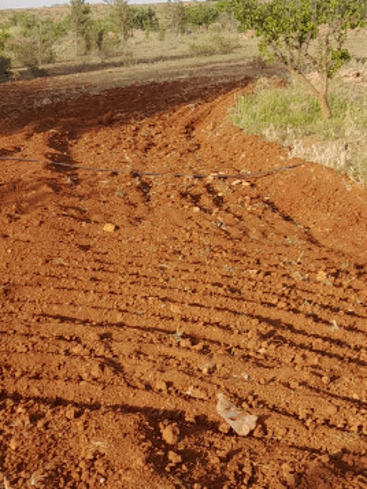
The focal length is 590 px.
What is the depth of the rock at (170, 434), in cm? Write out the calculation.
Edges: (170, 422), (170, 445)
Real span ≈ 10.0 cm
Apparent span = 445 − 422 = 23 px
Depth = focal length × real span ÷ apparent span = 590 × 10.0 ÷ 23 = 256.5 cm
